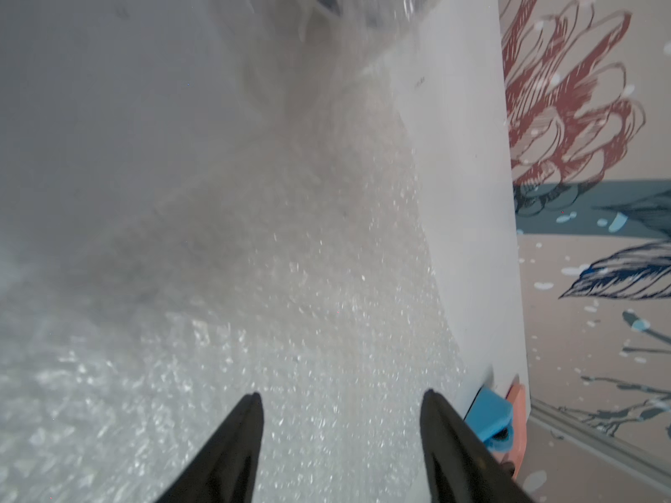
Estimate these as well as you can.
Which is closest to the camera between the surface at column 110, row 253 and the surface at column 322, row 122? surface at column 110, row 253
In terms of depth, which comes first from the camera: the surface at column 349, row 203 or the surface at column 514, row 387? surface at column 349, row 203
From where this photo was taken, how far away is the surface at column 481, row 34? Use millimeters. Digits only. 230
